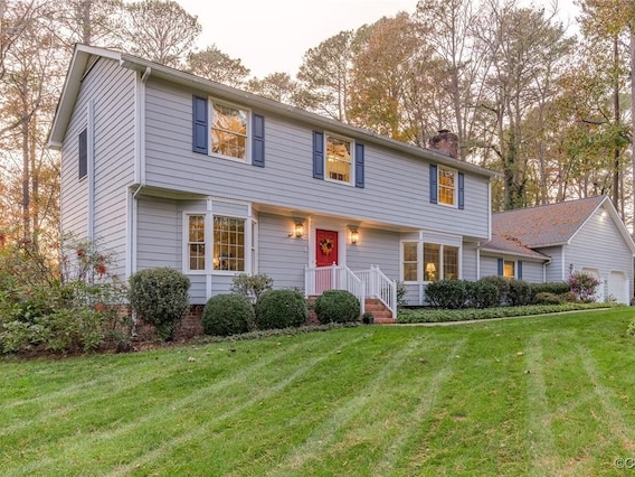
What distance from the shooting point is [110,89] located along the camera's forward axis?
1027 centimetres

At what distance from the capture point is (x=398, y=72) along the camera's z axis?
75.6ft

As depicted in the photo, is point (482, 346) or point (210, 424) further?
point (482, 346)

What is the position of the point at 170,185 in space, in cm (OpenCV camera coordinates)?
(-278, -101, 912)

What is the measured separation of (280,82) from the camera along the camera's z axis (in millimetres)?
24901

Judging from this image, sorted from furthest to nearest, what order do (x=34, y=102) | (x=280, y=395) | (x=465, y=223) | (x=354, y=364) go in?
(x=34, y=102) → (x=465, y=223) → (x=354, y=364) → (x=280, y=395)

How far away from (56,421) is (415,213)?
1093 cm

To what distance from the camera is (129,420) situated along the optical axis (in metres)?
4.48

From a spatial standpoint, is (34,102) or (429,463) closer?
(429,463)

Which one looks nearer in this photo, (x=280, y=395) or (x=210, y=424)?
(x=210, y=424)

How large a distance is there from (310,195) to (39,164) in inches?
615

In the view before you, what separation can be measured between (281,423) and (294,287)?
729cm

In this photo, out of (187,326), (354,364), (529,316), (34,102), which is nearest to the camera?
(354,364)

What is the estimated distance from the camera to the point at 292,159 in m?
11.1

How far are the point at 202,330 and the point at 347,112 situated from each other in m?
17.3

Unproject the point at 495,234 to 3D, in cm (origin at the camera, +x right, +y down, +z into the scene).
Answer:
(766, -17, 2041)

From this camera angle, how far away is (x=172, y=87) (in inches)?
368

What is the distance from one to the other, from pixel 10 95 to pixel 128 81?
44.2 ft

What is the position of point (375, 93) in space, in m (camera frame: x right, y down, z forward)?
(2.80, -7.02, 23.14)

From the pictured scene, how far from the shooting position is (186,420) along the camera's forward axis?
4.41 metres

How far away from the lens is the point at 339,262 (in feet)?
41.0

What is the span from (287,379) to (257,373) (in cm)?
47

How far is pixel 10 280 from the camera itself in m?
8.13
